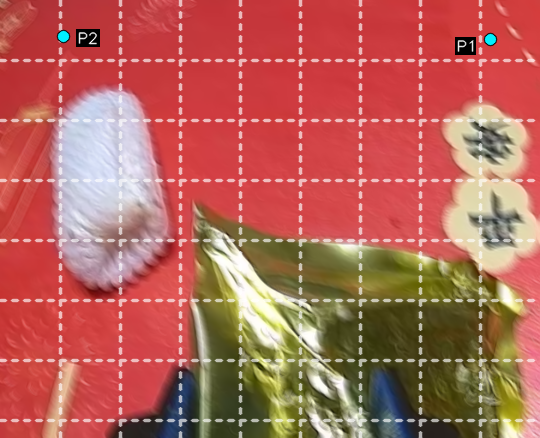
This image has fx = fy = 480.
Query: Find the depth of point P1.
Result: 30.5 cm
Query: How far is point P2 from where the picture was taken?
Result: 45.2 cm
